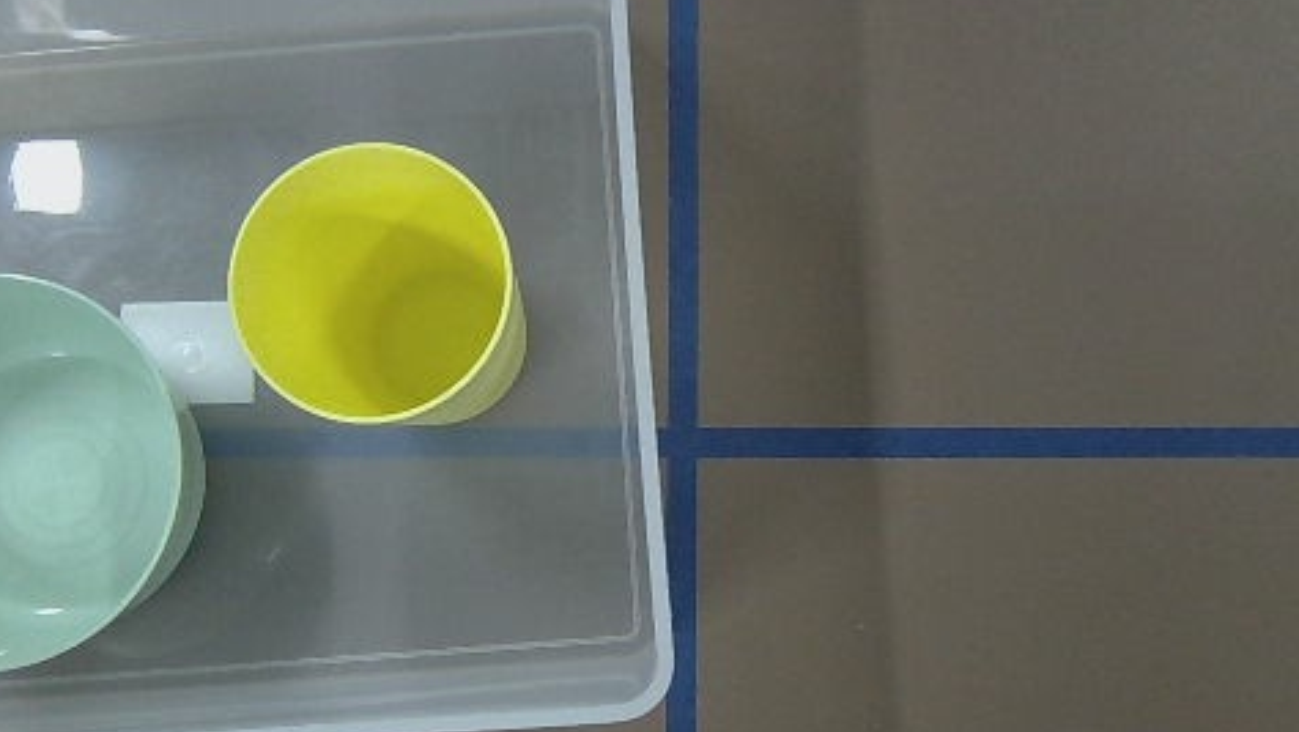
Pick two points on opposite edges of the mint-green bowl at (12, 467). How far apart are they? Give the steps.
True size: about 12.0 cm
Edge pixels: (30, 278), (30, 667)
Apparent size = 667 - 278 = 389 px
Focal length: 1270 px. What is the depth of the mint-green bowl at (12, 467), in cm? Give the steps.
Depth = focal length * true size / apparent size = 1270 * 12.0 / 389 = 39.2 cm
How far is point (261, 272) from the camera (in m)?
0.360
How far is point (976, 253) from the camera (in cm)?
42.9
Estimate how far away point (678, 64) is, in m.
0.435
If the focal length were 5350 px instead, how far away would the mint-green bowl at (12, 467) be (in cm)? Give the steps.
Depth = focal length * true size / apparent size = 5350 * 12.0 / 389 = 165.0 cm
